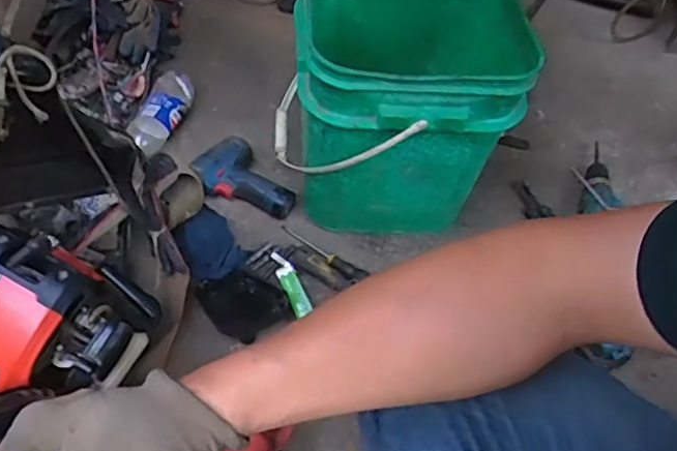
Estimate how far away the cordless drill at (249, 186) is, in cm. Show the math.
Edges: (212, 146), (281, 220)
Physical size: about 17.1 cm
Size in pixels = sqrt((281 - 212)^2 + (220 - 146)^2) = 101 px
Focal length: about 620 px
Depth = focal length * physical size / size in pixels = 620 * 17.1 / 101 = 105.0 cm
